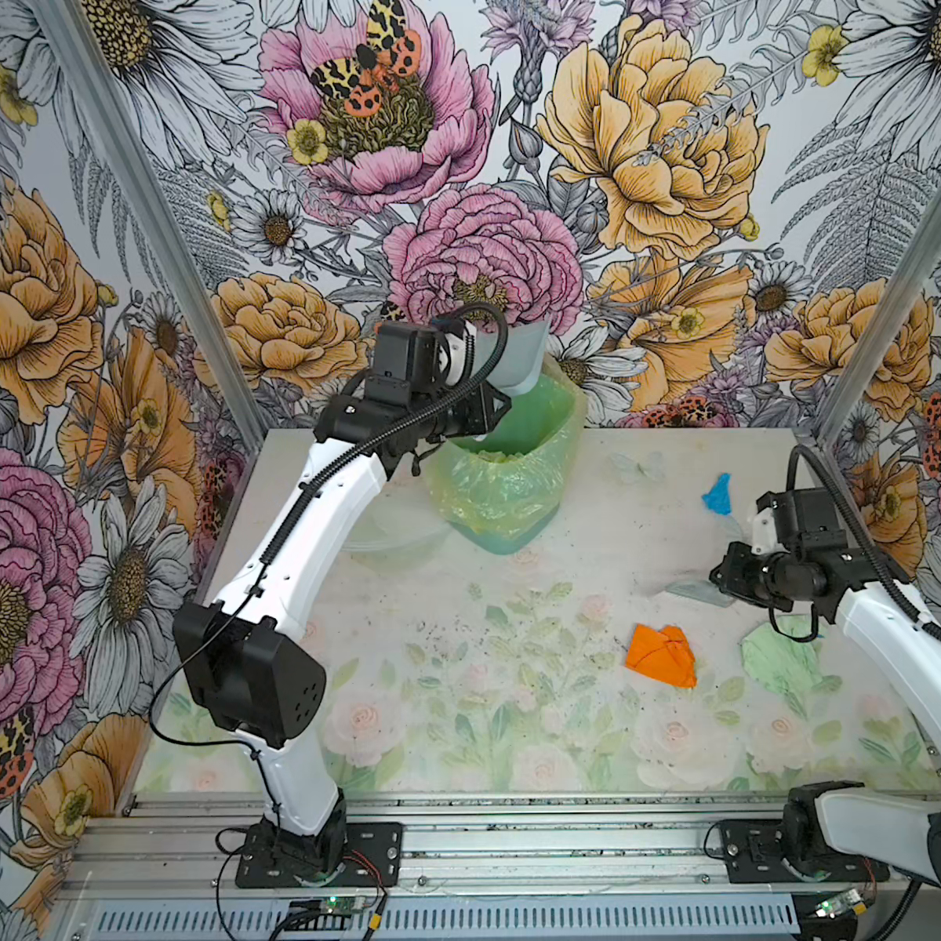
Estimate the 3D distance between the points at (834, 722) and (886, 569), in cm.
40.4
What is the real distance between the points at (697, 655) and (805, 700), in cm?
16.6
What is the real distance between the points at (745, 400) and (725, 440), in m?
0.091
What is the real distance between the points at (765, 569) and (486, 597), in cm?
45.2
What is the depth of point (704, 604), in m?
0.889
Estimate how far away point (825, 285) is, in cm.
102.9
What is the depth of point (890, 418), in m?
1.079
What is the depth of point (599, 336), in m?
1.098
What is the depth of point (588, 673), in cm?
91.1
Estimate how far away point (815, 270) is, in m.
1.004
